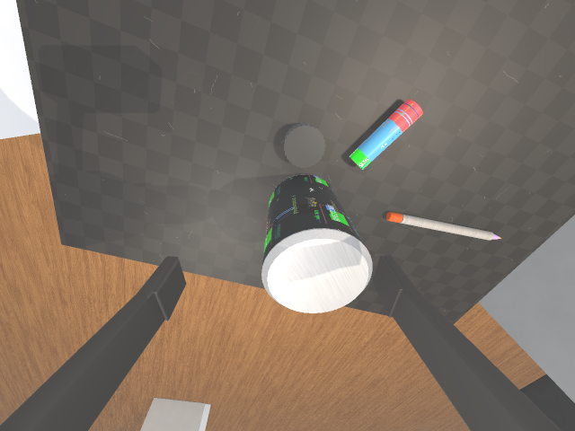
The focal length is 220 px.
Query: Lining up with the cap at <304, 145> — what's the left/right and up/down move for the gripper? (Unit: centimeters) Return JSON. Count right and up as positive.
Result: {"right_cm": 2.1, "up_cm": 4.1}
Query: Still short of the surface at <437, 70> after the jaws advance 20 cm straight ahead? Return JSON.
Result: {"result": false}
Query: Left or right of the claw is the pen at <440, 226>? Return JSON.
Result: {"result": "right"}
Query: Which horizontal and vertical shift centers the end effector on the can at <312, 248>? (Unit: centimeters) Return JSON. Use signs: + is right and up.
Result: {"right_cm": 1.9, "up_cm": 0.2}
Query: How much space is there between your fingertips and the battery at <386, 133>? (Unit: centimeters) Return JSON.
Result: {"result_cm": 15.2}
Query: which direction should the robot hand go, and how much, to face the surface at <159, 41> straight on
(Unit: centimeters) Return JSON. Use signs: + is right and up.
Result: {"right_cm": -9.1, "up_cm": 11.5}
